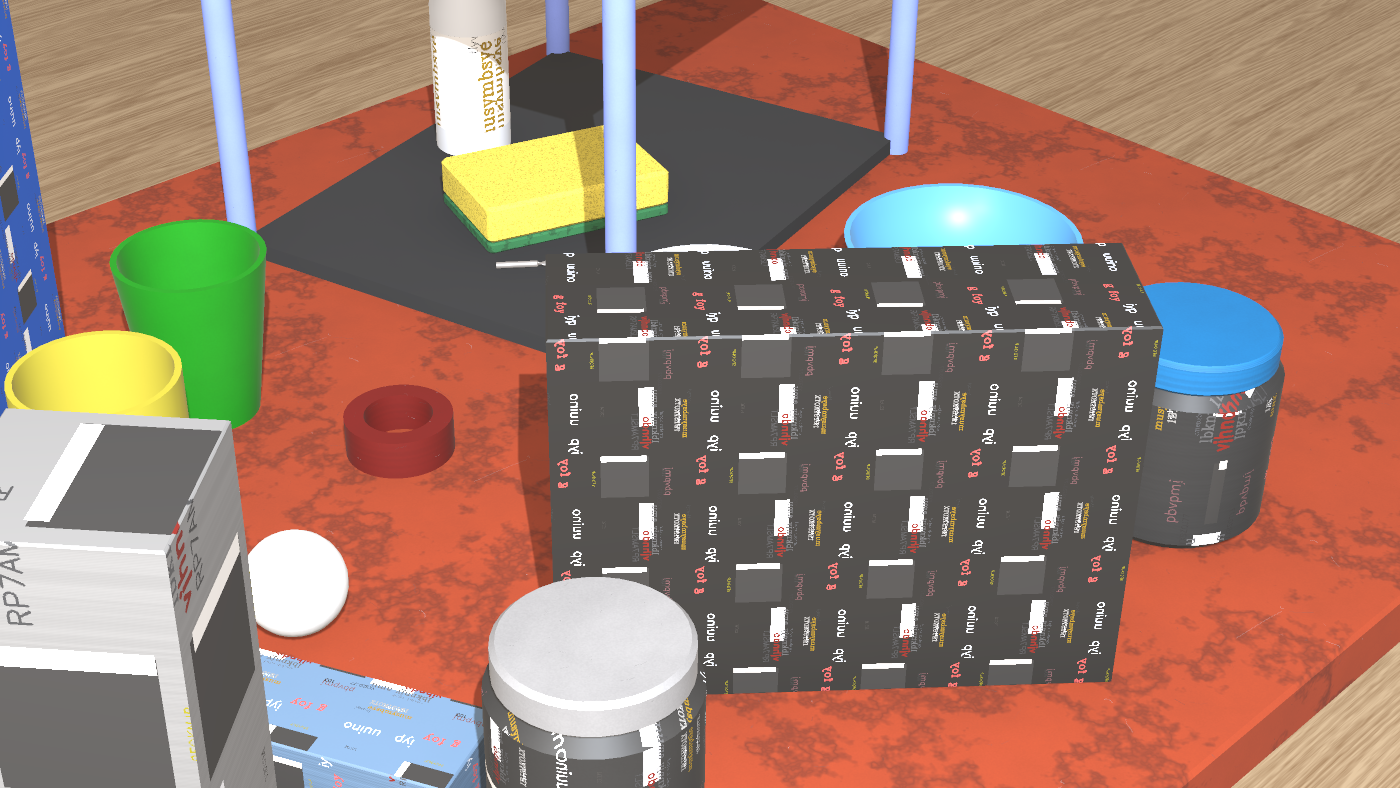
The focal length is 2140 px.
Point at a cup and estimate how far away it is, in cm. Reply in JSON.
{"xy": [204, 315], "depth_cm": 96.5}
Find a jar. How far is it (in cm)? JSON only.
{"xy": [594, 690], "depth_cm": 68.8}
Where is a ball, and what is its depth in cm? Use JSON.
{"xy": [297, 582], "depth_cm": 85.6}
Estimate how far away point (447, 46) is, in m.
1.205
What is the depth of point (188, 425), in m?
0.651
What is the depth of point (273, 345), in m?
1.077
